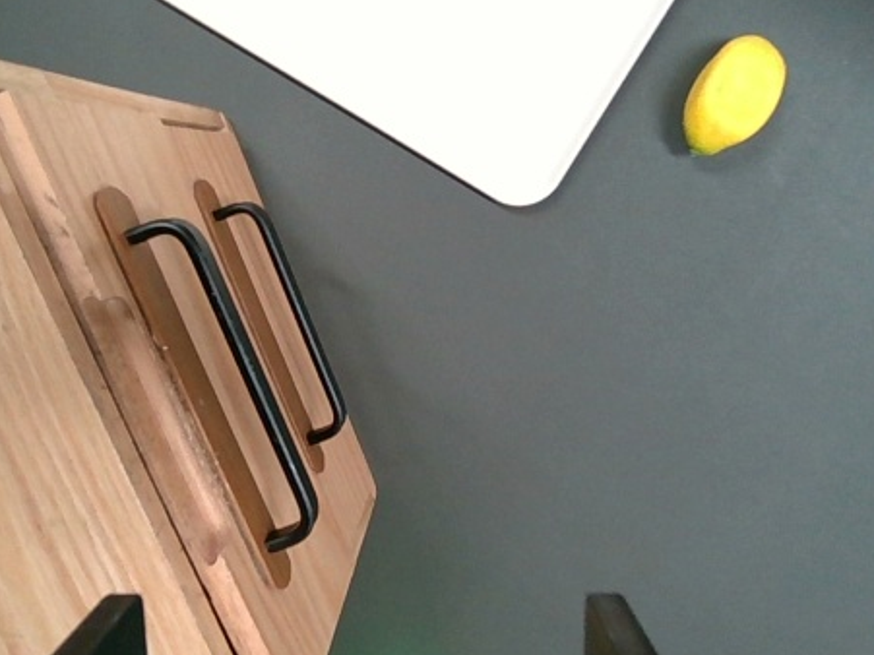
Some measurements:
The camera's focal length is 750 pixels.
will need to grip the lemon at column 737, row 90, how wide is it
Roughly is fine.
0.05m

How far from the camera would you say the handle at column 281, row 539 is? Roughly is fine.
0.36m

